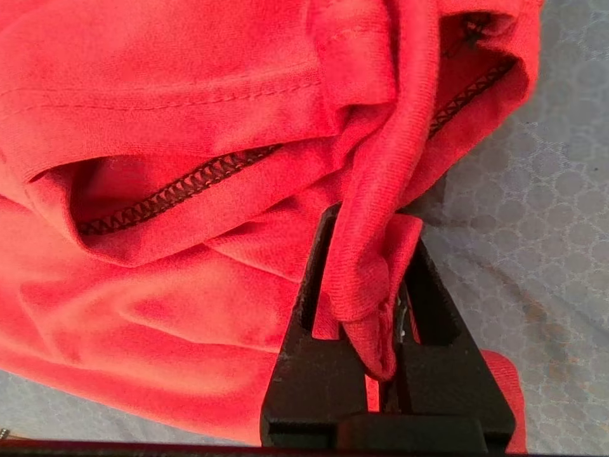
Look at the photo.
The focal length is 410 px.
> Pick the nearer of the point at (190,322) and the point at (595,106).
the point at (595,106)
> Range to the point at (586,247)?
11.4 centimeters
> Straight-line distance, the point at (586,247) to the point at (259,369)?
10.8 centimeters
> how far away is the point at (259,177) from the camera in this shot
9.9 centimeters
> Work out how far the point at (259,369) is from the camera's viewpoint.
13.6 centimeters
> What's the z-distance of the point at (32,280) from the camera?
14.8 centimeters
